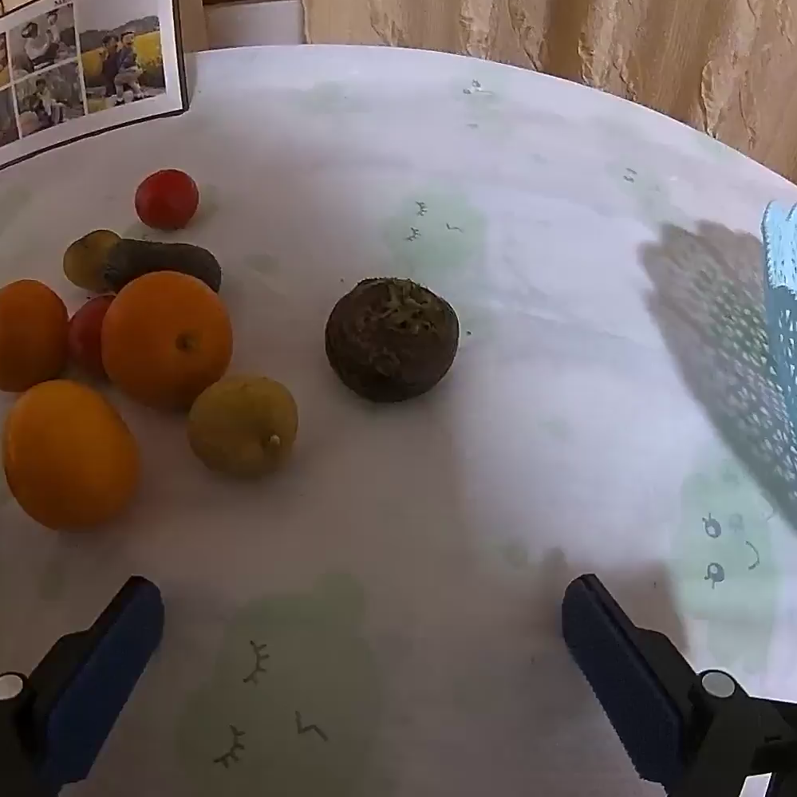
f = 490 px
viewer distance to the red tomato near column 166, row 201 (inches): 7.2
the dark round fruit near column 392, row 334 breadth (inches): 1.5
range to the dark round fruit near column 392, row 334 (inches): 5.1
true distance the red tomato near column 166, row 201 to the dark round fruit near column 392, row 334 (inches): 5.2
